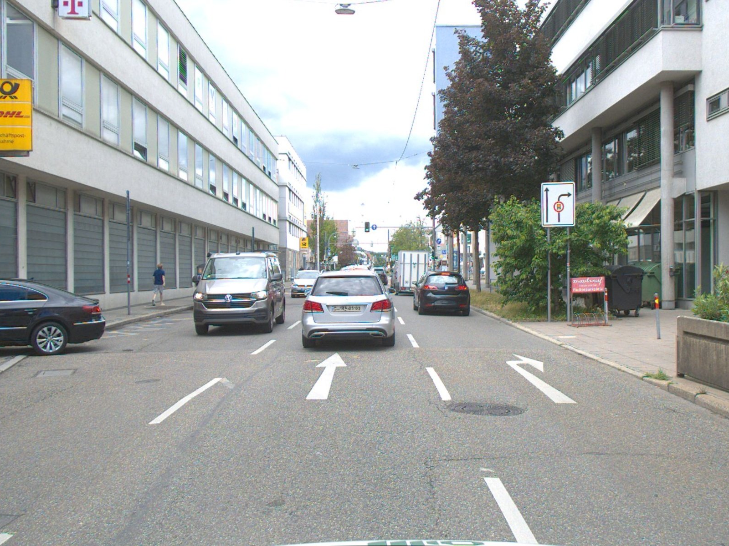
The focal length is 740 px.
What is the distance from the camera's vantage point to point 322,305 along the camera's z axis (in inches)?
536

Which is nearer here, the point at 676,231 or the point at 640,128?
the point at 676,231

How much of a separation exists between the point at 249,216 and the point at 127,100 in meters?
26.9

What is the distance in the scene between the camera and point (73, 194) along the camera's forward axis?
81.8 ft

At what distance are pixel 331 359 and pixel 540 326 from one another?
8284 millimetres

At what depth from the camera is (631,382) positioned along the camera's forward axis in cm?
1013

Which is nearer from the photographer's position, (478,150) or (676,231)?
(676,231)

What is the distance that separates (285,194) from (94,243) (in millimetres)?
53102

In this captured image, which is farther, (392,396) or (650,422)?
(392,396)

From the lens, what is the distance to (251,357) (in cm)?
1296

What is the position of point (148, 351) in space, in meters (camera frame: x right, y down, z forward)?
(-4.34, 1.50, 14.95)

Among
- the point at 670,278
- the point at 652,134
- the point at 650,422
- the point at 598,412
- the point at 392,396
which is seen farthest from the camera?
the point at 652,134

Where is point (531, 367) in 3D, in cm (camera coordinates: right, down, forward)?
(264, 143, 1155)

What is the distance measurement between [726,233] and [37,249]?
69.5 ft

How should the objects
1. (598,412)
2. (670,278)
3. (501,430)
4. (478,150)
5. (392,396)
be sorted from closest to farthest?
(501,430) → (598,412) → (392,396) → (670,278) → (478,150)

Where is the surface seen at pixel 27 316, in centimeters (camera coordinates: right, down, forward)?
(-636, 79, 1408)

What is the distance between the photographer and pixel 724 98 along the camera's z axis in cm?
2094

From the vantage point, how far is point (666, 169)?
23.5m

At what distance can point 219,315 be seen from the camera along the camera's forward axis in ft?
59.3

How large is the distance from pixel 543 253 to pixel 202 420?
14353mm

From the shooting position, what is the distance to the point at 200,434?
697 cm

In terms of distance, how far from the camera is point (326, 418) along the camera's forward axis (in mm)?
7504

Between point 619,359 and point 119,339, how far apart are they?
11.6 meters
